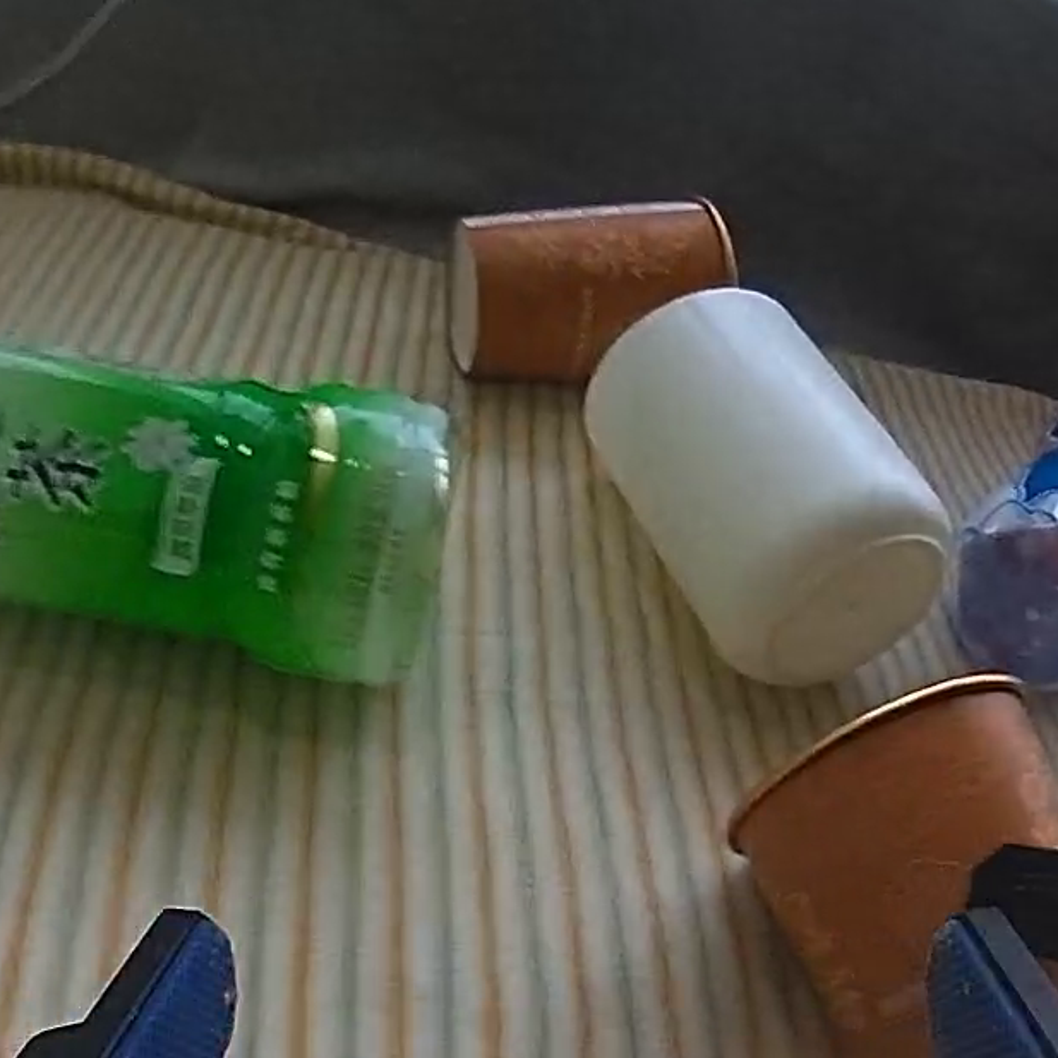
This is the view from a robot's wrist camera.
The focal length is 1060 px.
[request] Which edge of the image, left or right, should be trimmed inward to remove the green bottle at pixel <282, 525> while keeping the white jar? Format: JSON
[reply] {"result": "left"}
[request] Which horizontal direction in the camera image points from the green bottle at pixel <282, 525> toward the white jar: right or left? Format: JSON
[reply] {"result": "right"}
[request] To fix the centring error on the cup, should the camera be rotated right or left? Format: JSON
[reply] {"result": "right"}
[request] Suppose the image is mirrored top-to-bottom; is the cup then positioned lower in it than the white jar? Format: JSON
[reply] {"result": "no"}
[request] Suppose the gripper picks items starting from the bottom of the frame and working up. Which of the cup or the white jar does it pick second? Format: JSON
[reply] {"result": "the white jar"}
